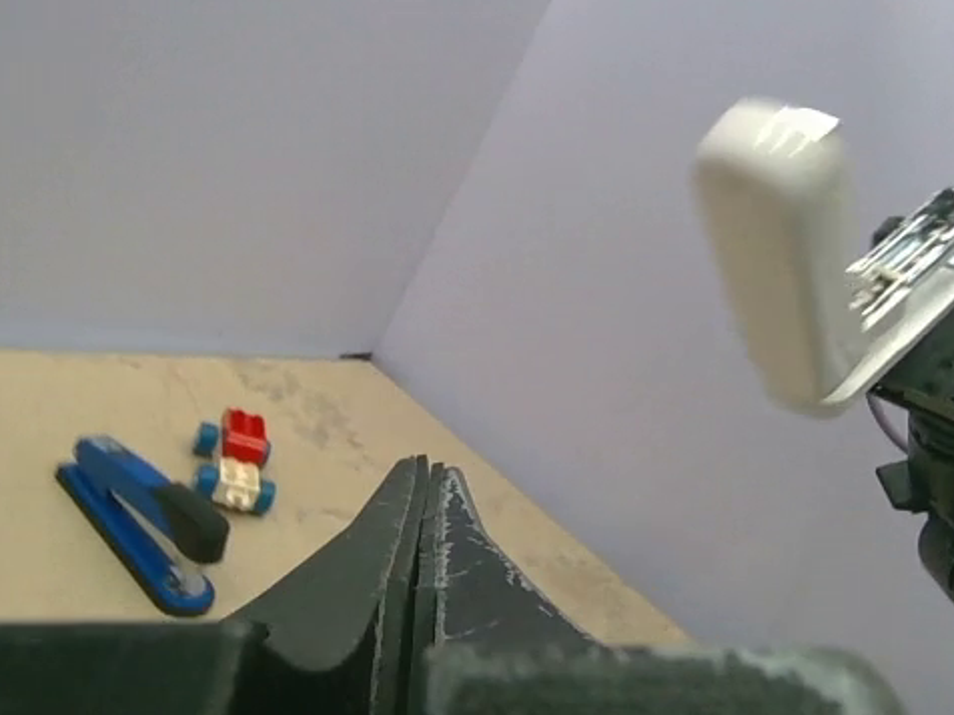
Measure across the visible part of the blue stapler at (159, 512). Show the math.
Actual span ≈ 6.5 cm
Edge pixels: (113, 549), (189, 489)
Span in pixels = √((189 − 113)² + (549 − 489)²) = 97 px
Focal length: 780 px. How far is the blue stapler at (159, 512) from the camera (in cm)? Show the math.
Distance from the camera = focal length × actual span ÷ span in pixels = 780 × 6.5 ÷ 97 = 52.3 cm
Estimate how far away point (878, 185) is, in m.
0.763
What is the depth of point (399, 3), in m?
0.800
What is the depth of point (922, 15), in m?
0.745
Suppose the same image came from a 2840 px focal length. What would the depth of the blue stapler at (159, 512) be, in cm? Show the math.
Distance from the camera = focal length × actual span ÷ span in pixels = 2840 × 6.5 ÷ 97 = 190.3 cm
